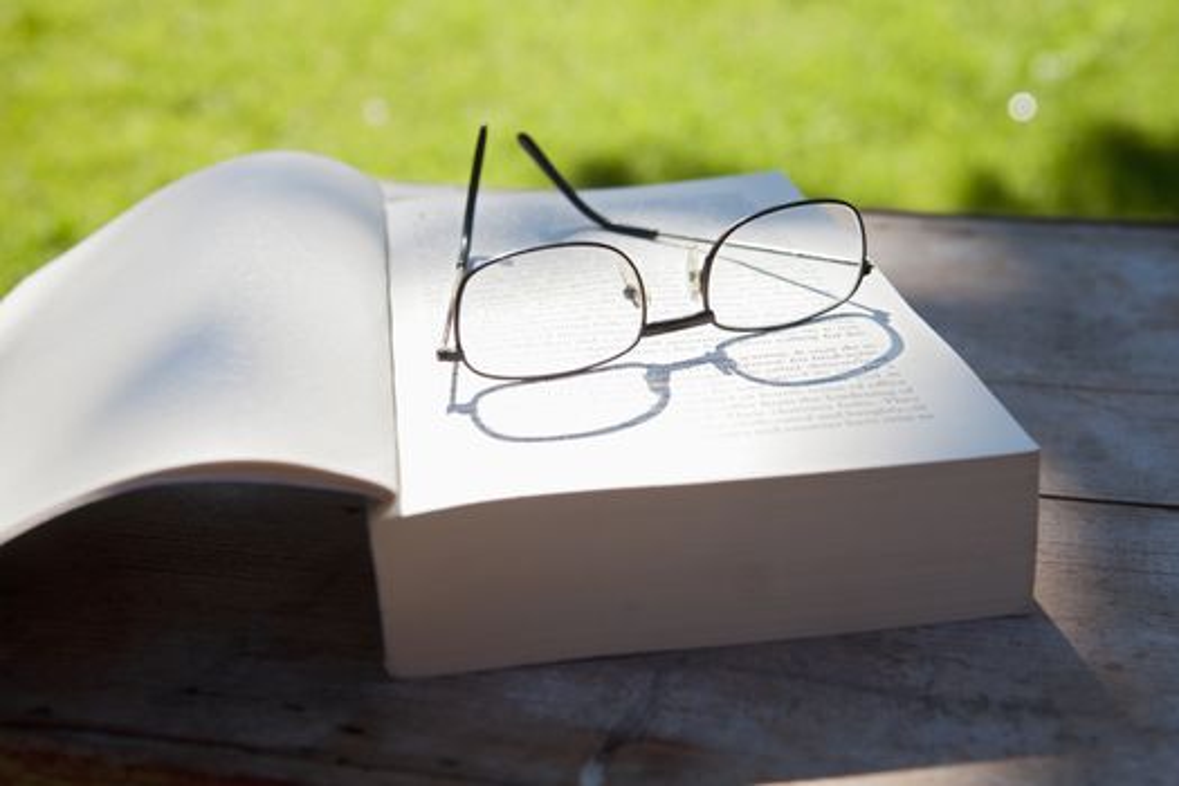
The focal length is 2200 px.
Who's farther from the camera here, the eyeglass temple arm at (643,230) or the eyeglass frame? I'd go with the eyeglass temple arm.
Who's farther from the camera here, pixel (699,638) or the eyeglasses at (614,297)? I'd go with the eyeglasses at (614,297).
Who's farther from the camera here, pixel (1002,454) or pixel (843,259)? I'd go with pixel (843,259).
How far back from the lens is pixel (1085,452), in cm? Round it. Approximately 66 cm.
I'd like to know the distance between pixel (1085,452) and the eyeglass frame at (638,279). (in cm) Round it. I get 15 cm.
For the log: distance between the eyeglasses at (614,297) and the eyeglass temple arm at (643,230), in cm? Round it. Looks like 8 cm.
